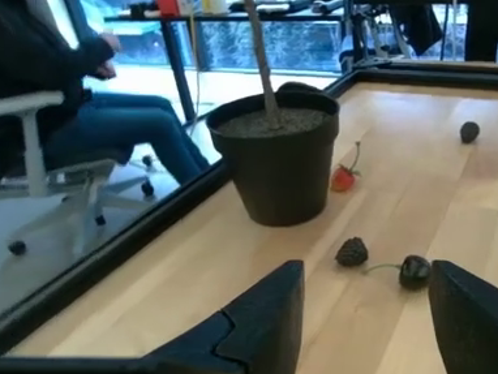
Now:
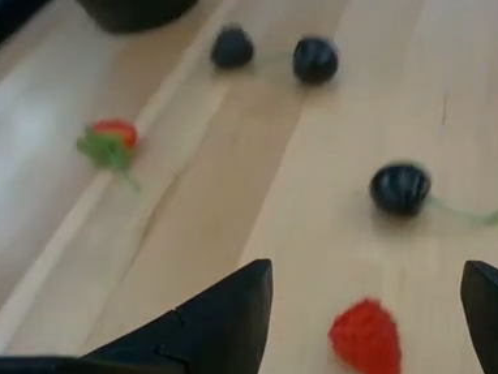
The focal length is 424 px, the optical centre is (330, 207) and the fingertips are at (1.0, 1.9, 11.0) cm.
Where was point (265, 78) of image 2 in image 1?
[375, 278]
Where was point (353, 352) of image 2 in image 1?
out of view
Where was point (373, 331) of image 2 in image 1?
out of view
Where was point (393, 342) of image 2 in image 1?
out of view
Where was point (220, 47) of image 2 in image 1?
[343, 251]
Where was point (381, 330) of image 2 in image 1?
out of view
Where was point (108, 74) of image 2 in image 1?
[257, 255]
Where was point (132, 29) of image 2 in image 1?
[274, 224]
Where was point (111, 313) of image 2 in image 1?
out of view
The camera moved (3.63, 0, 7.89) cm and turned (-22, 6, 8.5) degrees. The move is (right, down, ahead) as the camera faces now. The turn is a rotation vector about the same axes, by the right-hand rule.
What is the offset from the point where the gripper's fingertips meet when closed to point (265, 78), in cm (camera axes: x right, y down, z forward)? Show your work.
In image 1: (375, 278)
Lens distortion: small
With the camera's turn undone = (375, 278) rotated by (22, -6, -8.5) degrees = (328, 109)
Parallax in x = 328 - 265 = 63 px
Pixels from centre = 328 - 330 = -2 px
Depth = (focal length * move right - pixels from centre * move ahead) / parallax = (424 * 3.63 - (-2) * 7.89) / 63 = (1539.12 - (-15.78)) / 63 = 1554.9 / 63 = 24.7 cm
Right of the camera = (x - centre x) * depth / focal length = (265 - 330) * 24.7 / 424 = -3.8 cm
Down from the camera = (y - centre y) * depth / focal length = (78 - 207) * 24.7 / 424 = -7.5 cm
From the fingertips = (right, down, depth) - fingertips = (-3.8, -7.5, 24.7) - (1.0, 1.9, 11.0) = (-4.8, -9.4, 13.7) cm
Between the fingers? no
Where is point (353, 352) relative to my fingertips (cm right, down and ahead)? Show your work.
In image 1: out of view, so can't triangulate
Depth: about 14.2 cm
Right of the camera = (x - centre x) * depth / focal length = (353 - 330) * 14.2 / 424 = 0.8 cm
Down from the camera = (y - centre y) * depth / focal length = (352 - 207) * 14.2 / 424 = 4.9 cm
From the fingertips = (right, down, depth) - fingertips = (0.8, 4.9, 14.2) - (1.0, 1.9, 11.0) = (-0.2, 3.0, 3.2) cm
Between the fingers? no
